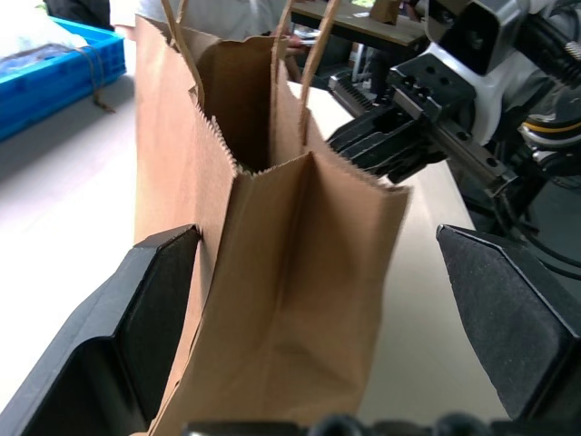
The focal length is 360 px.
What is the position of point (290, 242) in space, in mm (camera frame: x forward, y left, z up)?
(109, 0, -7)

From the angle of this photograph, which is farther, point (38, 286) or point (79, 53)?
point (79, 53)

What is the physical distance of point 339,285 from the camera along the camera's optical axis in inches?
4.10

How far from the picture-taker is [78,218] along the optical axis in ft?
0.917

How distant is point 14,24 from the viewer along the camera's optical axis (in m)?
0.367

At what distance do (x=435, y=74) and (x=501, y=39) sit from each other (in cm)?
3.2

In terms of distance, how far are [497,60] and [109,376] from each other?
0.206m

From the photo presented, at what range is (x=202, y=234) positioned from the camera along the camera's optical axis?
94 millimetres

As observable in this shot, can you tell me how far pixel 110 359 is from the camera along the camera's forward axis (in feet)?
0.197

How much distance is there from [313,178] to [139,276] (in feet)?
0.166

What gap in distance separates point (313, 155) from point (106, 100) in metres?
0.441

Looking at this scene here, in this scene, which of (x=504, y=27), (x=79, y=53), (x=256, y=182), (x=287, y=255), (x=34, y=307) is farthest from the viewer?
(x=79, y=53)

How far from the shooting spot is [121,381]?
0.063m

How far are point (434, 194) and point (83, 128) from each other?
0.399m

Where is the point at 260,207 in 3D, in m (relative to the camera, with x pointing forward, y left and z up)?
(0.090, 0.007, 0.003)

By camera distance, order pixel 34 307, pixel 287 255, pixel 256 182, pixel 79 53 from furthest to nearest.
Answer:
pixel 79 53
pixel 34 307
pixel 287 255
pixel 256 182

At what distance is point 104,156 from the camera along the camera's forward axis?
1.164 ft

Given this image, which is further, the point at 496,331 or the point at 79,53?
the point at 79,53

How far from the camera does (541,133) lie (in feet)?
0.975

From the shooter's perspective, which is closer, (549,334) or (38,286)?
(549,334)

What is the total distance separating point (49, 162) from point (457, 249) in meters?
0.361

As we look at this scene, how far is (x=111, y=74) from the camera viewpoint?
1.554ft

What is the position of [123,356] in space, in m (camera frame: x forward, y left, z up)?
(0.061, 0.029, -0.023)
